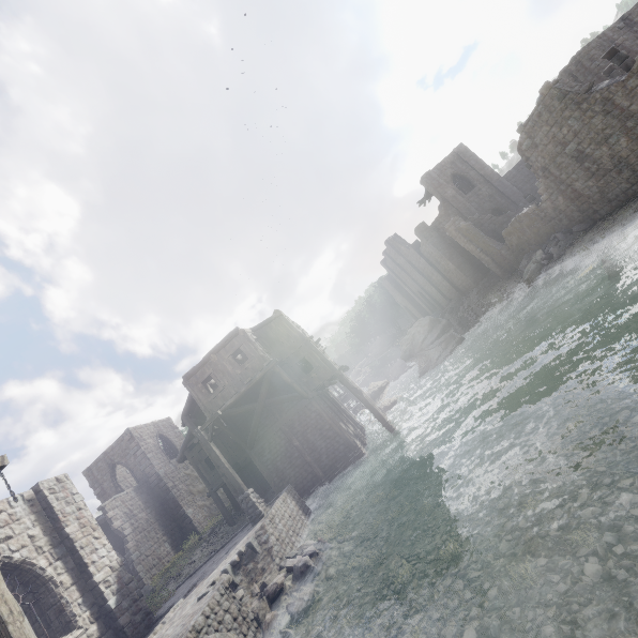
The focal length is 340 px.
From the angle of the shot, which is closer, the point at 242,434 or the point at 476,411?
the point at 476,411

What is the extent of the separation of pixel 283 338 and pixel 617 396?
17.2 metres

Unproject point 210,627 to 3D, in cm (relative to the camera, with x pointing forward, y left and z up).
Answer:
(754, 241, -684)

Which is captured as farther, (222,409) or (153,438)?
(153,438)

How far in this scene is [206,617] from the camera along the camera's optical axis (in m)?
7.64

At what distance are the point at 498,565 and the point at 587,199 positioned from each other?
874 inches

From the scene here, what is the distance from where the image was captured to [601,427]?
260 inches

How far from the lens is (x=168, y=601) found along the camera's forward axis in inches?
588

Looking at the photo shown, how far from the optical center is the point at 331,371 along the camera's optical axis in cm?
2137

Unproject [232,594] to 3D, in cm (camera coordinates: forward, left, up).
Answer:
(872, 221, -705)

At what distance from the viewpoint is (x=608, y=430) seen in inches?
251

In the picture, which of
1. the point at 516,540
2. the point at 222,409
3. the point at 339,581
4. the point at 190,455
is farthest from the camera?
the point at 190,455

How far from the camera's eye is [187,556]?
22.1m

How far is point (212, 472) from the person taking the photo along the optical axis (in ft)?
77.0

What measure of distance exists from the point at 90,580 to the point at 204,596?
18.2 feet

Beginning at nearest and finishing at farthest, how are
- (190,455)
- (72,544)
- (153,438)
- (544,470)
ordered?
(544,470), (72,544), (190,455), (153,438)

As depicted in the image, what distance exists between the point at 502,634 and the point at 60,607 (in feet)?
44.4

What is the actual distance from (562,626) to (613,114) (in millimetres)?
20921

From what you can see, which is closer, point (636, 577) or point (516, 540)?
point (636, 577)

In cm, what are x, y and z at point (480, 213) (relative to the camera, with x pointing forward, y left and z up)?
(3708, -1726, 1130)

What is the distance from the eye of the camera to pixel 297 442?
20.5 m

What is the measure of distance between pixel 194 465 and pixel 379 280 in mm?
57052

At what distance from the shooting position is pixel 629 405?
262 inches
